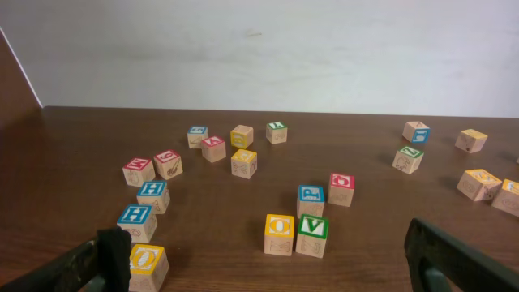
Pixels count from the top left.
Which direction, right or left, is a sideways-moving arm going if it passes over the block at (x=278, y=246) before the small cube at (x=138, y=170)?
Left.
Along the image's horizontal, which way should someone push the small cube at (x=138, y=170) to move it toward the block at (x=278, y=246), right or left?
Right.
